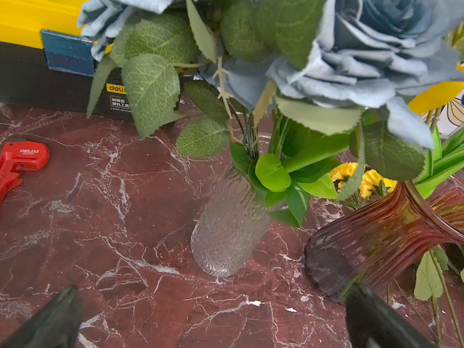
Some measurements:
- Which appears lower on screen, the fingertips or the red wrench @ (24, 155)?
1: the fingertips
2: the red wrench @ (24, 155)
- 1
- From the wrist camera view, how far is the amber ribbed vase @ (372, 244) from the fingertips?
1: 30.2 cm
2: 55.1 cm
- 1
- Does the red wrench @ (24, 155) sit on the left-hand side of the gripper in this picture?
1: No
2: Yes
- 2
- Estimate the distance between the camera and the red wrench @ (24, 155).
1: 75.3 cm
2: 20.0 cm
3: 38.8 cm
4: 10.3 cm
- 3
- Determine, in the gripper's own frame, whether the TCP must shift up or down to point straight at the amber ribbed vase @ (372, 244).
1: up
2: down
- 2
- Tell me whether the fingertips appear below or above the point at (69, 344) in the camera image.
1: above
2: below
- 1
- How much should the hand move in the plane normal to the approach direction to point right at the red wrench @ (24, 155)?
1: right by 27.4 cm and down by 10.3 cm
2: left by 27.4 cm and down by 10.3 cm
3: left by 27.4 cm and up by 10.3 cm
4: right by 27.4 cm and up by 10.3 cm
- 2
